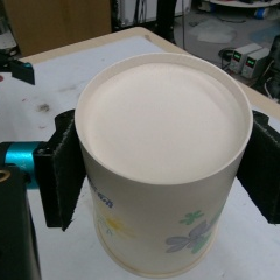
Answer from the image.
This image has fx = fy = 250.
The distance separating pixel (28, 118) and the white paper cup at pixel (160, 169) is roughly 44 cm.
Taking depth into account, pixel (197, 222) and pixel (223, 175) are 2 cm apart.
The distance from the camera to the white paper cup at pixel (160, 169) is 8 cm.
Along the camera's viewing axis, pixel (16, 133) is 43 cm out.
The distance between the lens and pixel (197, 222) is 9 cm.
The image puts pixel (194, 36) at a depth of 241 cm.
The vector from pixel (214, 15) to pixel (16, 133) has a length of 293 cm.
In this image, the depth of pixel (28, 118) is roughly 46 cm.
